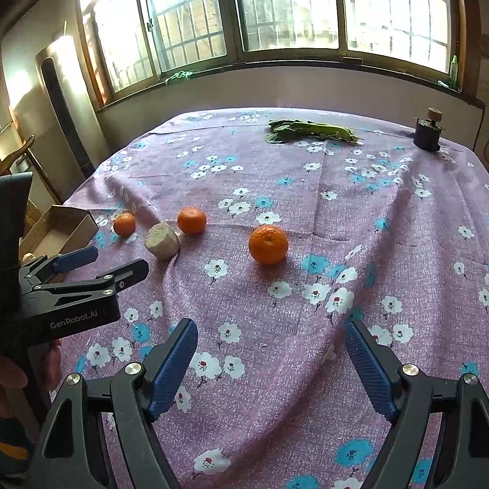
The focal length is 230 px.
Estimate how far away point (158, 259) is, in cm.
24.4
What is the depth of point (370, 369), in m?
0.08
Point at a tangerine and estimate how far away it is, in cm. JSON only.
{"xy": [124, 225], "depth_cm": 26.7}
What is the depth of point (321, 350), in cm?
14.8
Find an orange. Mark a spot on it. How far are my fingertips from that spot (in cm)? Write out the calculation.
Where the fingertips would meet: pixel (272, 323), depth ≈ 12.9 cm
Orange: pixel (268, 242), depth ≈ 20.8 cm
Ahead = object depth − fingertip depth = 20.8 − 12.9 = 7.9 cm
Right of the fingertips ≈ -0.3 cm
Down from the fingertips ≈ -5.2 cm
Total distance = √(ahead² + right² + down²) = √(7.9² + (-0.3)² + (-5.2)²) = 9.5 cm
